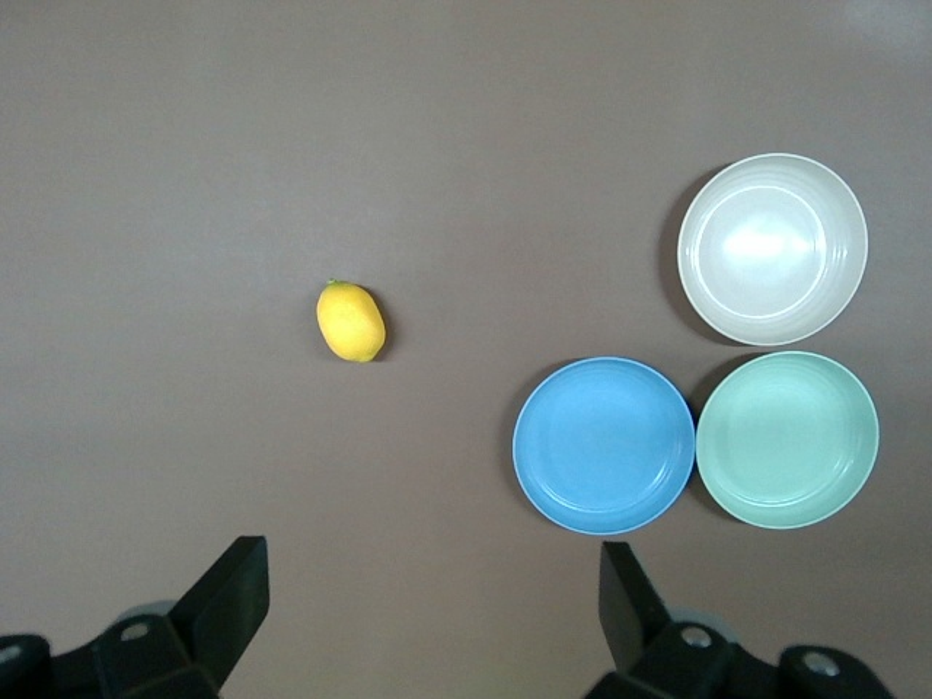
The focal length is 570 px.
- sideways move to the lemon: 11.0 centimeters to the left
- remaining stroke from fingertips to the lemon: 41.1 centimeters
